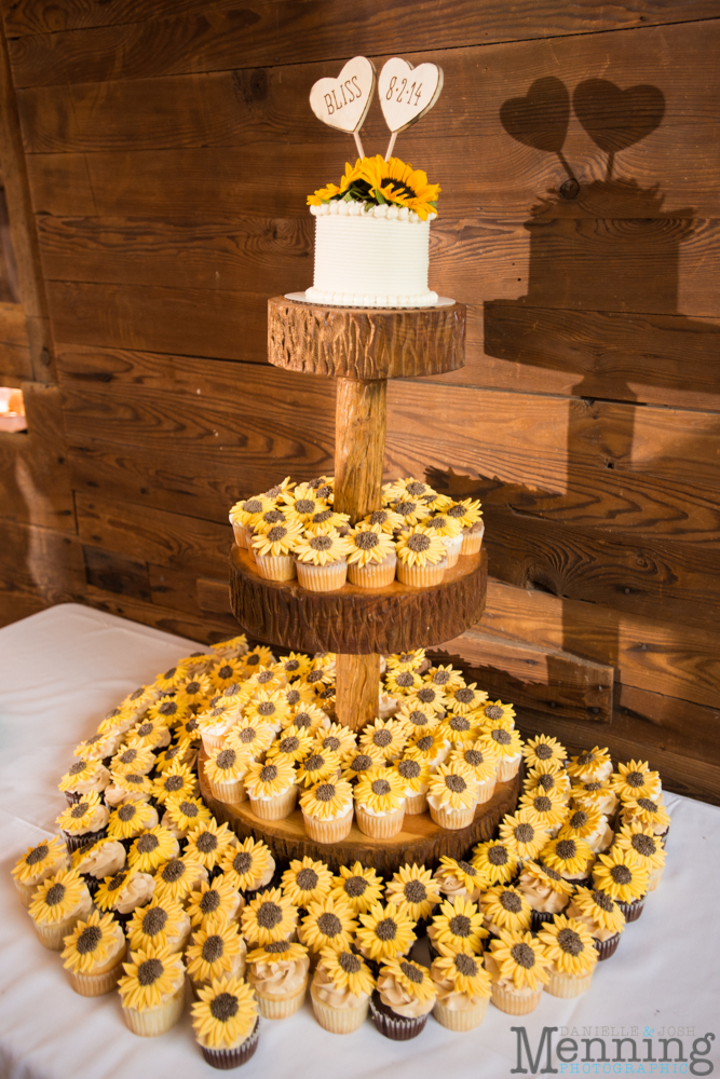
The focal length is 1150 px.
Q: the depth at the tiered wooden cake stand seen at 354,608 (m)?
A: About 1.227 m from the camera.
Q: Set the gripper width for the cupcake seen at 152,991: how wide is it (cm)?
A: Around 6.7 cm, I'd say.
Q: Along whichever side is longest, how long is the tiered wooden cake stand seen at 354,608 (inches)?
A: Roughly 23.6 in.
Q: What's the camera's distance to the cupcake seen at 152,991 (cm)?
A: About 116.1 cm from the camera.
